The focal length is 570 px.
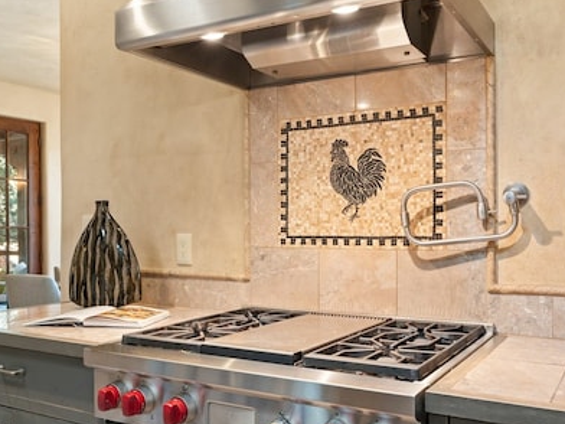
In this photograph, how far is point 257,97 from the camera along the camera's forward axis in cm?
191

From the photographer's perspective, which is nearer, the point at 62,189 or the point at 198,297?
the point at 198,297

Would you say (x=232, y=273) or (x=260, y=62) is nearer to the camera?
(x=260, y=62)

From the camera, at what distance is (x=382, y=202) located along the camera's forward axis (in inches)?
65.1

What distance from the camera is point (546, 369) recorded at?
1091mm

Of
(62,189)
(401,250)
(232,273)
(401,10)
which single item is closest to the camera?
(401,10)

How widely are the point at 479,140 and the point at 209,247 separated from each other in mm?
991

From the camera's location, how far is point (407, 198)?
5.17 ft

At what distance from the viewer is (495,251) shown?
1487 millimetres

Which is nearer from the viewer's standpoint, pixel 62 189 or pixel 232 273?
pixel 232 273

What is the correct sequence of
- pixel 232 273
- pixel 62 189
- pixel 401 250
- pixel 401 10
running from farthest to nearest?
pixel 62 189 > pixel 232 273 > pixel 401 250 > pixel 401 10

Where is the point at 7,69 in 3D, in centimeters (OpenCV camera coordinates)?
(-240, -124, 528)

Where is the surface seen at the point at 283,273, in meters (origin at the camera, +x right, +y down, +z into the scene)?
(0.00, 0.20, 1.85)

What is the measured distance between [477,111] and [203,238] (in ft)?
3.38

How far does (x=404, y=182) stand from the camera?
1617 millimetres

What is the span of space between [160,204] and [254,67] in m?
0.71

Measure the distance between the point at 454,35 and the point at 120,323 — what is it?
119 centimetres

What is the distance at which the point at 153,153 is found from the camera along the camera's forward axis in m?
2.18

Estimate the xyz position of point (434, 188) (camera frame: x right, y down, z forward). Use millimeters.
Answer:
(411, -64, 1515)

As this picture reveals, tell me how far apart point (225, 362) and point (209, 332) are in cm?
28

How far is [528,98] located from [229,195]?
1001 millimetres

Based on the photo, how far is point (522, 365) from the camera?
1.13m

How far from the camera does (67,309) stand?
6.66 feet
